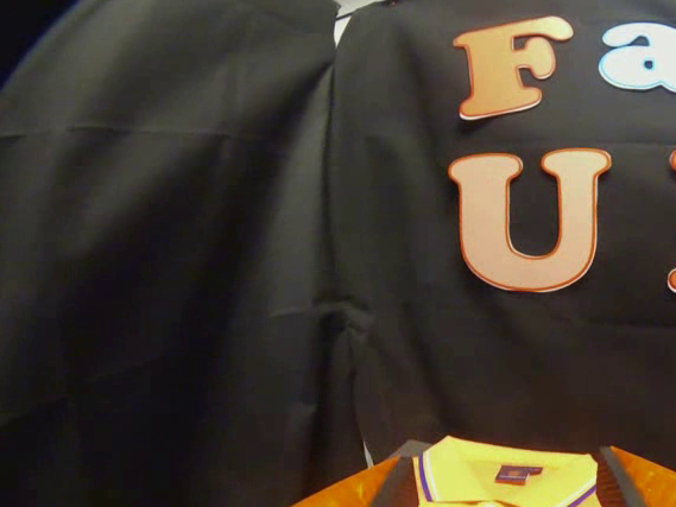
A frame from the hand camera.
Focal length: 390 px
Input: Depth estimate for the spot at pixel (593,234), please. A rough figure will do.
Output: 62 cm.
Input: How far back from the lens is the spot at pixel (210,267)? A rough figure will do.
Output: 72 cm.
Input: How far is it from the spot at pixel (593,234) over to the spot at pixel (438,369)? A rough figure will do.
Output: 50 cm.
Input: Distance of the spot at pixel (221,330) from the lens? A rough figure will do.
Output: 73 cm.
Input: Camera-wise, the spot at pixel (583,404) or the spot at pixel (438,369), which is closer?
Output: The spot at pixel (583,404).
